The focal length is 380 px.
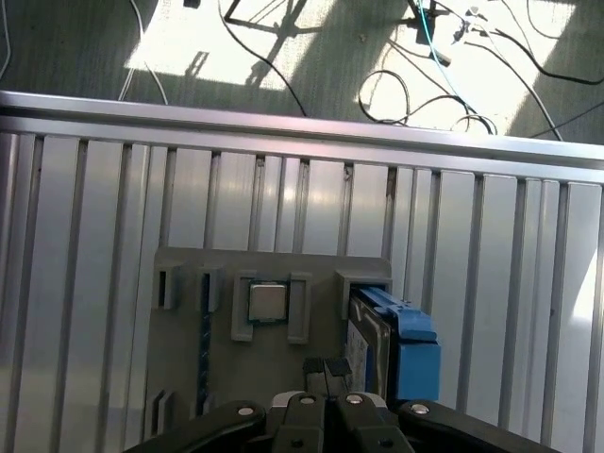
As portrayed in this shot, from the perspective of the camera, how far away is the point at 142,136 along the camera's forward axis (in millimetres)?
335

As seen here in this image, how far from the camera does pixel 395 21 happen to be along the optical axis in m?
1.20

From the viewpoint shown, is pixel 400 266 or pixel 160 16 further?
pixel 160 16

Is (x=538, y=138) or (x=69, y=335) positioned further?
(x=538, y=138)

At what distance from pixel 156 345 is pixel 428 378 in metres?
0.24

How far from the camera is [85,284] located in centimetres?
33.1

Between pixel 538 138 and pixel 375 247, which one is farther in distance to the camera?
pixel 538 138

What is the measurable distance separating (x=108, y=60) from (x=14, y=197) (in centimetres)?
106.0

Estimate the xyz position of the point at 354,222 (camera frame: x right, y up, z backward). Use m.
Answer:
(0.049, 0.008, -0.337)

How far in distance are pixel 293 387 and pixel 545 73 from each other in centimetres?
136.6

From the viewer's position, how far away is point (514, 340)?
0.34 metres

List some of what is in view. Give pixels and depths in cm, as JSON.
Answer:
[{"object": "disk", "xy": [394, 359], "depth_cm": 17.8}, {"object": "grey holder", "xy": [179, 349], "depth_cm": 32.3}]

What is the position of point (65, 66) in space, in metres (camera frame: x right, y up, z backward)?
(-0.750, 0.527, -1.186)

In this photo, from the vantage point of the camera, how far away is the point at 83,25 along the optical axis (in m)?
1.19

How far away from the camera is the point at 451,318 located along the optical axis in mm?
337

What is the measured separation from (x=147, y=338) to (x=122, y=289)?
4.9 cm

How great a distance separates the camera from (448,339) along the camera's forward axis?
33.7 cm

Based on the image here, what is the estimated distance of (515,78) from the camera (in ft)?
3.96
